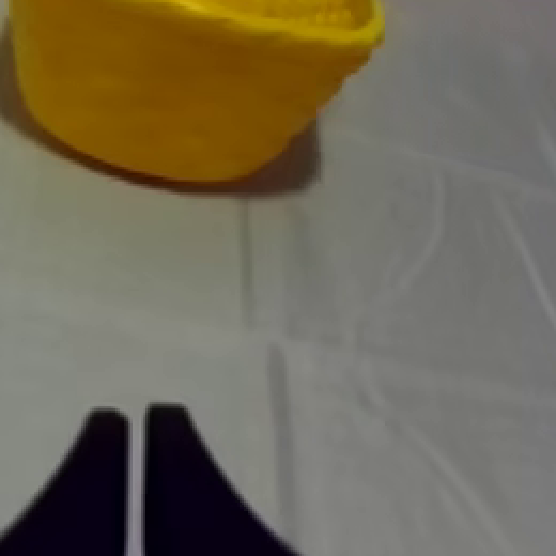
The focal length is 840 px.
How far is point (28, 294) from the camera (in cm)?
33.8
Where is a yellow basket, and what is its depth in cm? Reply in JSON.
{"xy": [197, 22], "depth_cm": 31.7}
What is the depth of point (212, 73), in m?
0.339
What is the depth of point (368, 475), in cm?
32.7
